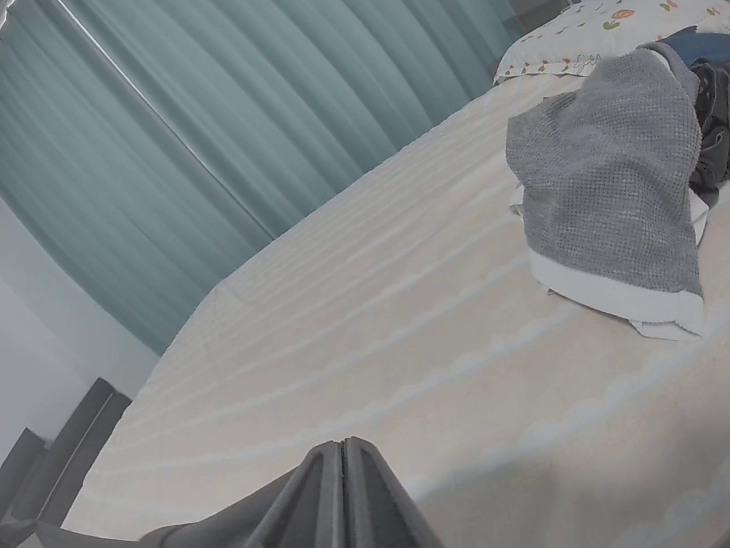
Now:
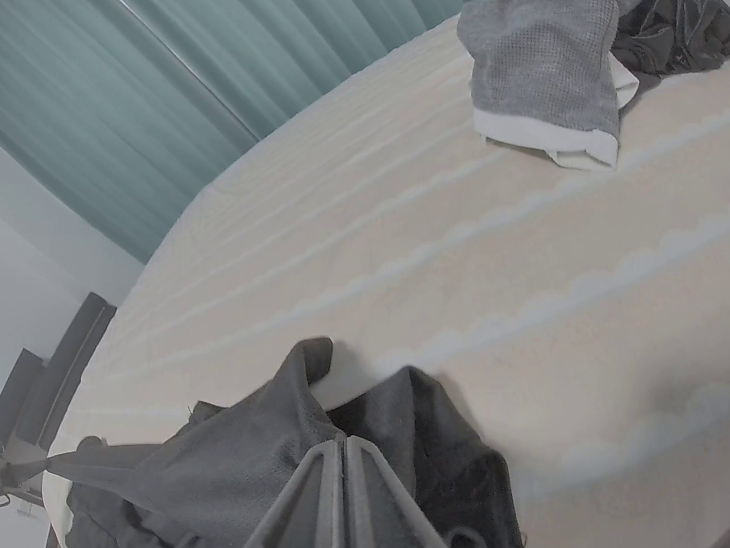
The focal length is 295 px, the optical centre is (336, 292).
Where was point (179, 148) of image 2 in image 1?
[194, 241]
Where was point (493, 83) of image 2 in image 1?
[561, 229]
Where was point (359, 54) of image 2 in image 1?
[368, 151]
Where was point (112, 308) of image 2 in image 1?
[122, 397]
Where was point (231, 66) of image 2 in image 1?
[245, 164]
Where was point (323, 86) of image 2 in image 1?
[336, 184]
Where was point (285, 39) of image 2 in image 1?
[296, 138]
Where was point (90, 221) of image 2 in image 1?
[103, 305]
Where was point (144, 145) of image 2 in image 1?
[160, 237]
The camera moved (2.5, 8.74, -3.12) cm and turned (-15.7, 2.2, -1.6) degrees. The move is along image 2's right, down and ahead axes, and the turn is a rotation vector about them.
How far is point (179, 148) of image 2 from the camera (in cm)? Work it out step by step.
Same point in image 1: (194, 241)
Lens distortion: too large to triangulate
Depth ≈ 149.3 cm
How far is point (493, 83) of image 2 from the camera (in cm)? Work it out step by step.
Same point in image 1: (561, 229)
Lens distortion: too large to triangulate
Depth ≈ 20.1 cm
